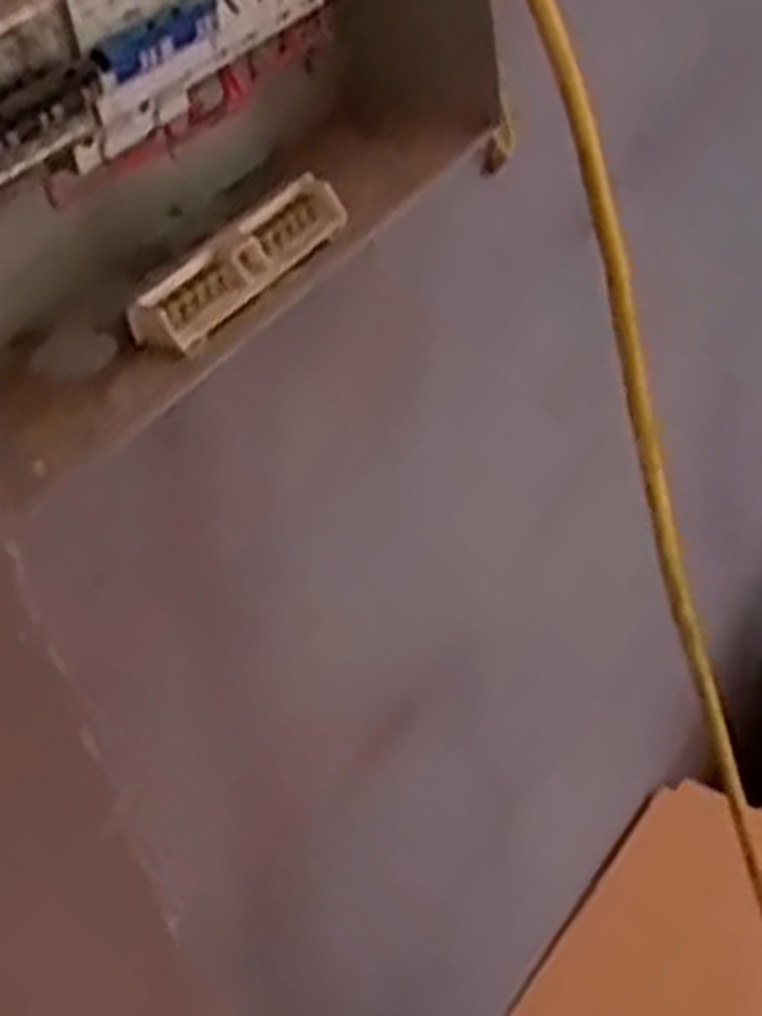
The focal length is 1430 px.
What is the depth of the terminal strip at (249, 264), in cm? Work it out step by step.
Opposite edges: (133, 342), (331, 186)
Real size: about 9.2 cm
Size in the image = sqrt((331 - 133)^2 + (342 - 186)^2) = 252 px
Distance from the camera = focal length * real size / size in the image = 1430 * 9.2 / 252 = 52.2 cm
